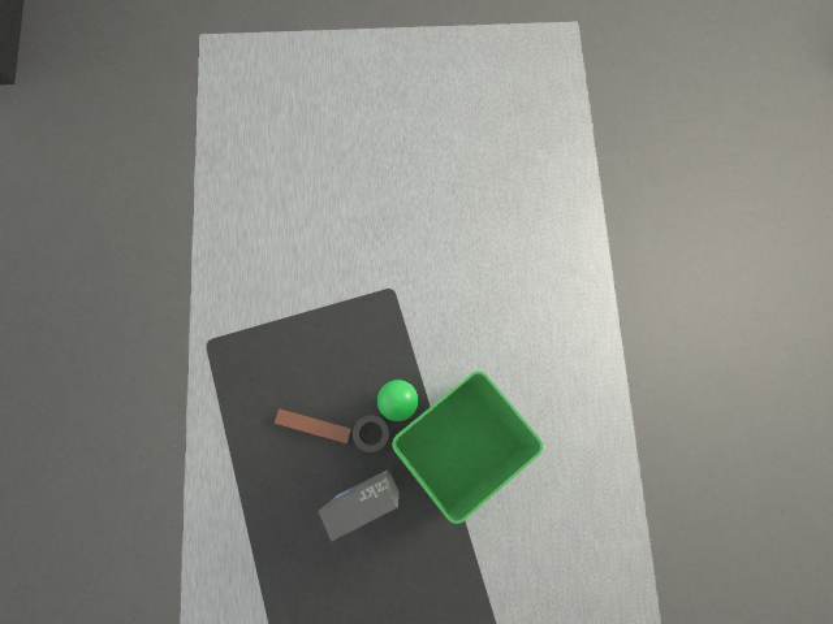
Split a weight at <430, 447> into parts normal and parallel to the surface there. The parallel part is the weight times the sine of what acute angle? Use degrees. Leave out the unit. 0
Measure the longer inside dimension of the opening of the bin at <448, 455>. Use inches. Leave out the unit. 5.5
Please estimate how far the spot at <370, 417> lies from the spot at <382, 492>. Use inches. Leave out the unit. 7.3
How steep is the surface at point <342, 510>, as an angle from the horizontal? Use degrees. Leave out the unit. 1
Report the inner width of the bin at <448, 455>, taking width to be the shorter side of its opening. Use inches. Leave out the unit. 4.7
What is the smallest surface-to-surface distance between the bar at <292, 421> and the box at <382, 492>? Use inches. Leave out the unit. 2.3
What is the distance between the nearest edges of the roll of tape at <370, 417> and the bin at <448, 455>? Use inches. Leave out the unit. 0.4
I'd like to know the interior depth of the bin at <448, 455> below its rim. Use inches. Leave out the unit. 4.9
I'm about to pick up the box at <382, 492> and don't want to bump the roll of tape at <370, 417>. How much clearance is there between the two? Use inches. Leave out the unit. 1.2
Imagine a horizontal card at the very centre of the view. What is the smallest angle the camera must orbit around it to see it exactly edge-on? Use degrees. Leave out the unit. 77
